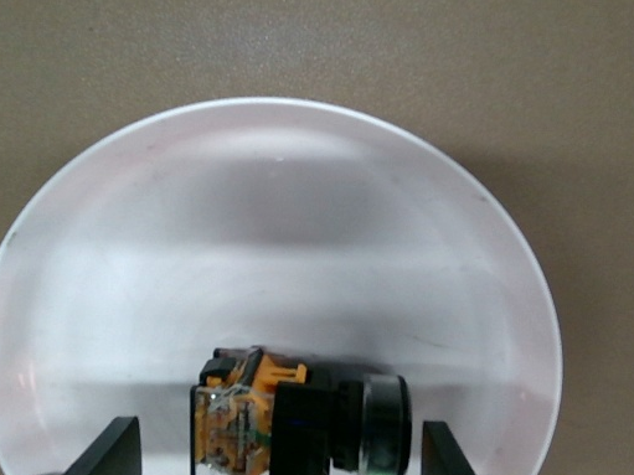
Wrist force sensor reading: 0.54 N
How far from the camera would you say the spot at pixel (37, 231) is? In mm, please. Digits only. Answer: 141
does the orange switch at (284, 427) sit further than 73 mm away from the lens Answer: yes
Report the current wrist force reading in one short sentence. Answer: The wrist force sensor reads 0.54 N.
What's the distance between the spot at pixel (382, 449) and the orange switch at (284, 427)? In mm, please. Digits only. Answer: 30
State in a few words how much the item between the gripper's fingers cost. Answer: Can't tell from the photo
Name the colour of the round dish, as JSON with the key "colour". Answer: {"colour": "white"}
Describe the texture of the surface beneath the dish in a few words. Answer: Fine, speckled and grainy
